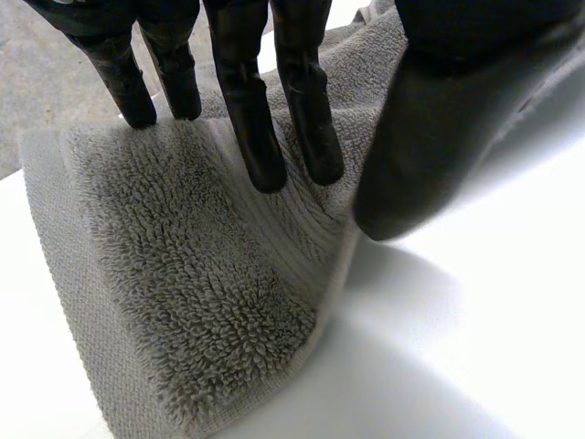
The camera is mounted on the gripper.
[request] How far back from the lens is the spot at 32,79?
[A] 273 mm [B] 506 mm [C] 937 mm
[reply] [B]
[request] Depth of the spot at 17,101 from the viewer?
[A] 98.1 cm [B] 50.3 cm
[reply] [B]
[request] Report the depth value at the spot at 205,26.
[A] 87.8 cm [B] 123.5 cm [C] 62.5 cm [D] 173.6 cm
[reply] [C]
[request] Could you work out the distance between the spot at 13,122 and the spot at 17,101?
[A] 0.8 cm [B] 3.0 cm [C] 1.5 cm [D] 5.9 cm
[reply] [B]
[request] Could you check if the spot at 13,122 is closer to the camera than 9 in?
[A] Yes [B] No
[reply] [B]
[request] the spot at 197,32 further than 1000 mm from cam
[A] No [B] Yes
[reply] [A]
